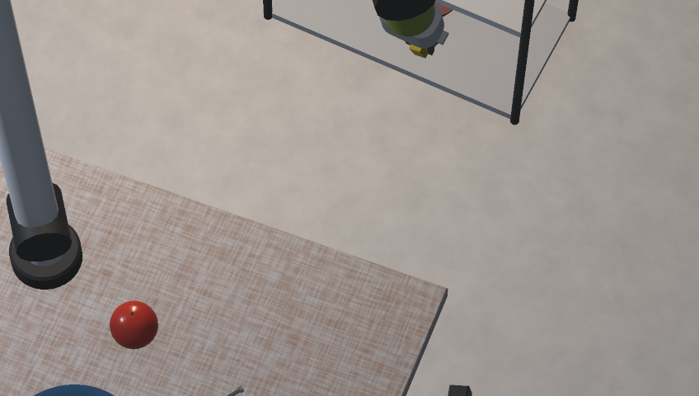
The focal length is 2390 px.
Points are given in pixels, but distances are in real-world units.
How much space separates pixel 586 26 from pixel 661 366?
0.749 m

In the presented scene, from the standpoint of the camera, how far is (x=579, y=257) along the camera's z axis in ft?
14.625

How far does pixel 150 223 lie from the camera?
11.467ft

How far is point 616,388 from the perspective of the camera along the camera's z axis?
170.29 inches

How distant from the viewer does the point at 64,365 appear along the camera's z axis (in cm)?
338.1

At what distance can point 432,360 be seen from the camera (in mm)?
4351

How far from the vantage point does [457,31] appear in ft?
15.380

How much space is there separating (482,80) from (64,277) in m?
1.421

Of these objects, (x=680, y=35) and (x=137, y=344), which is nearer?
(x=137, y=344)

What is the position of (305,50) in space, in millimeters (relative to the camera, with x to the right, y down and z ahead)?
(-87, -289, 4683)

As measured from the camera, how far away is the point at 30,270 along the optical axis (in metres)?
3.417

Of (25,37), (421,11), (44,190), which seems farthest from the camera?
(25,37)

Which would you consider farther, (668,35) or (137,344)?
(668,35)

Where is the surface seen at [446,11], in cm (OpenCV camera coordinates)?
(18.8, -36.1, 463.9)

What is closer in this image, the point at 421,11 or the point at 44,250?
the point at 421,11

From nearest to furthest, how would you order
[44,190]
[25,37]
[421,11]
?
[421,11], [44,190], [25,37]

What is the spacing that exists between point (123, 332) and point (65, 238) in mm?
155

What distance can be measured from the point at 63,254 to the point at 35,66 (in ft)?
4.245

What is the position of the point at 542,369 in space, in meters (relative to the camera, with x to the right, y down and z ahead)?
(0.352, 0.311, 4.343)

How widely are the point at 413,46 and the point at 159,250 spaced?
1.736 feet

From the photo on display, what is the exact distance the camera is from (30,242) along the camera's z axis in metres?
3.325

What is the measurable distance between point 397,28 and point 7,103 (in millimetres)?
507

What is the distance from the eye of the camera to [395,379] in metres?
3.373
